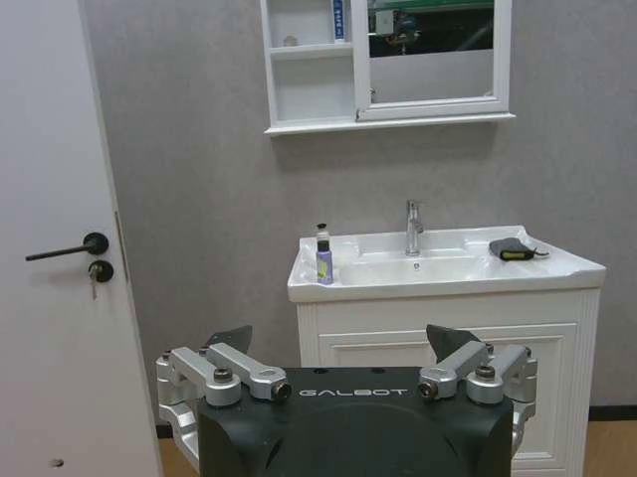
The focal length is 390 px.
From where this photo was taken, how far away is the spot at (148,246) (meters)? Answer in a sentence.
The spot at (148,246) lies at roughly 1.46 meters from the camera.
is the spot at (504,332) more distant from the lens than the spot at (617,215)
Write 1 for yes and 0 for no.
0
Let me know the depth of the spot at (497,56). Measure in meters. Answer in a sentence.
As far as I can tell, the spot at (497,56) is 1.19 meters from the camera.
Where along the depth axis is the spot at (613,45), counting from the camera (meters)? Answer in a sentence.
The spot at (613,45) has a depth from the camera of 1.26 meters.
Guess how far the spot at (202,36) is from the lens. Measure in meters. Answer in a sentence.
Relative to the camera, the spot at (202,36) sits at a depth of 1.29 meters.
